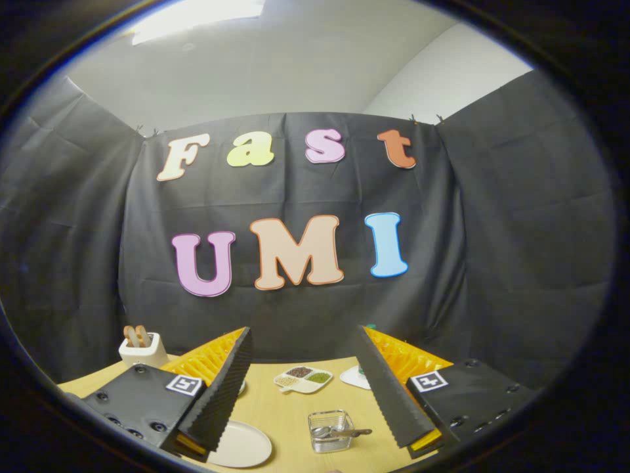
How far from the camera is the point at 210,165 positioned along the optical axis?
3.150 feet

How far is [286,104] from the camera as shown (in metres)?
2.134

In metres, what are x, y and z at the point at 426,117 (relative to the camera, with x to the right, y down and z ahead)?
(0.834, -1.020, 1.198)

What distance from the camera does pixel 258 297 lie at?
2.654 feet

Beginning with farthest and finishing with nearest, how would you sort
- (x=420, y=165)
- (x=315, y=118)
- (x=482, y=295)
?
(x=315, y=118) → (x=420, y=165) → (x=482, y=295)

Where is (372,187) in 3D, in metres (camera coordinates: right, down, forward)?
(0.269, -0.263, 0.960)

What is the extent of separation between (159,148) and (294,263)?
117.9cm

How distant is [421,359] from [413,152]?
1.204 metres

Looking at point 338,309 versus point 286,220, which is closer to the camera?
point 338,309

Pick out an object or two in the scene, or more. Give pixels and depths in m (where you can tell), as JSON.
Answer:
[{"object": "divided snack dish", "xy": [303, 379], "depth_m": 0.545}, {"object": "white plate", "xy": [241, 445]}, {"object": "pale wooden table", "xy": [290, 410]}, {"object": "wire cutlery holder", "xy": [331, 429]}]

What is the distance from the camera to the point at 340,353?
763mm

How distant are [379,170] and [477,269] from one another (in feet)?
2.320

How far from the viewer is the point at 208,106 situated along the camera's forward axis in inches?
74.52

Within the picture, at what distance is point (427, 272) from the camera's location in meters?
0.812

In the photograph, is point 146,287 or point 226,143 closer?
point 146,287

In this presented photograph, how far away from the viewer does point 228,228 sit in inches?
34.56

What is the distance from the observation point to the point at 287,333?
777mm

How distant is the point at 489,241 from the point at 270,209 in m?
0.975
